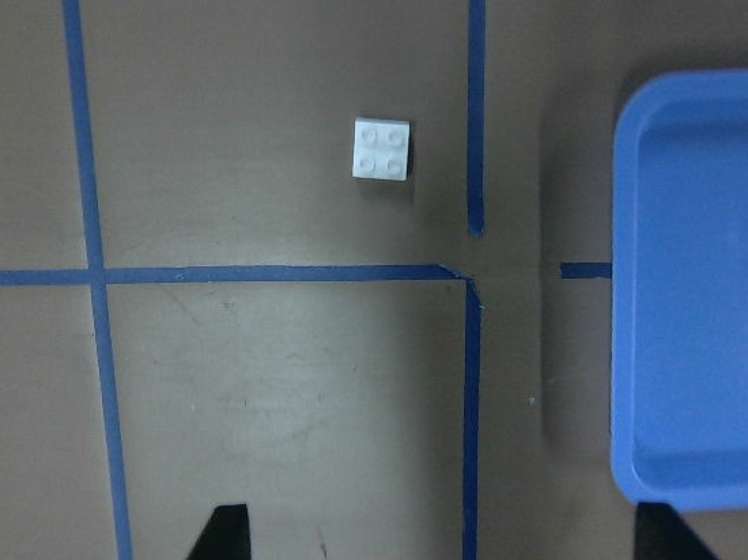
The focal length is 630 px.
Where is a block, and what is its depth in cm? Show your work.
Pixel: (380, 139)
Edge pixels: (379, 178), (382, 119)
Size in the image = √((382 − 379)² + (178 − 119)²) = 59 px
Real size ≈ 3.4 cm
Depth = focal length × real size / size in the image = 630 × 3.4 / 59 = 36.3 cm
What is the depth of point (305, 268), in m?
0.403
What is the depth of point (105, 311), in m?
0.407
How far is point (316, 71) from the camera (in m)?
0.380
